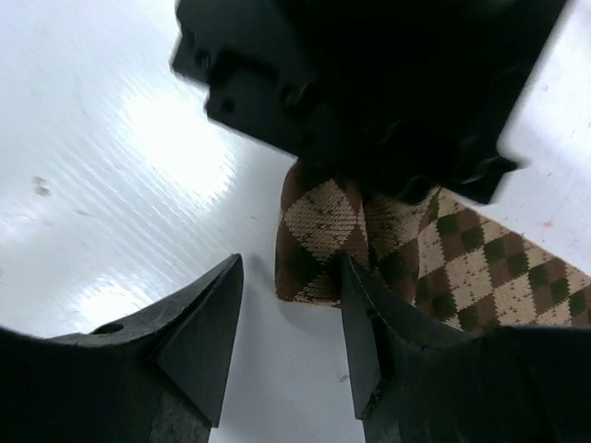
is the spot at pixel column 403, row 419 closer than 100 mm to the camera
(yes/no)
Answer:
yes
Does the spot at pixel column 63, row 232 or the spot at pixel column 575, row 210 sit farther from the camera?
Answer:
That would be the spot at pixel column 575, row 210.
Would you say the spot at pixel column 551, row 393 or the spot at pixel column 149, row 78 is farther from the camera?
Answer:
The spot at pixel column 149, row 78, by depth.
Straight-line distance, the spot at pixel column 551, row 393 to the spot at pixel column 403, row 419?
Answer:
approx 37 mm
